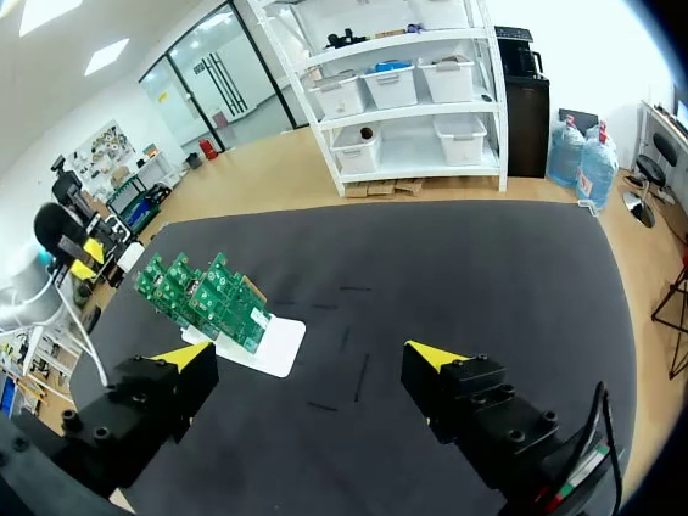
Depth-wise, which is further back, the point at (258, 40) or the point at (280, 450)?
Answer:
The farther one is the point at (258, 40).
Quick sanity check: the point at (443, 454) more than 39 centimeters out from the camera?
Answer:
no
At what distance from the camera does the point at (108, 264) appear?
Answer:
That's 221.0 centimeters.
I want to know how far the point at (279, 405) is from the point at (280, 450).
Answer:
Around 5.8 centimeters.
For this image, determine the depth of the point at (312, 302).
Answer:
Depth: 35.2 centimeters.
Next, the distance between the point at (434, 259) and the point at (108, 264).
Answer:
356.5 centimeters or so.
